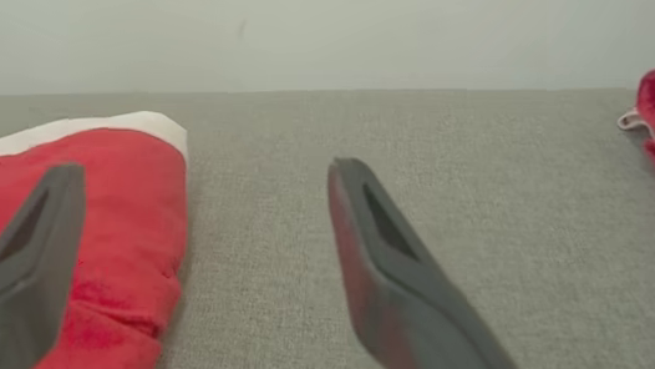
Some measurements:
Input: Given the surface at (546, 147) and the surface at (594, 279), return the one closer to the camera.
Output: the surface at (594, 279)
Input: Ranking the surface at (348, 134) and the surface at (519, 258) by distance from the camera, which comes out farther?
Output: the surface at (348, 134)
Input: dist the surface at (348, 134) to the surface at (453, 145)?
Output: 0.063m
Input: Which has more distance from the camera: the surface at (453, 145) or the surface at (568, 329)?
Output: the surface at (453, 145)
Input: What is the distance between the camera and the surface at (539, 104)?
Output: 0.429m
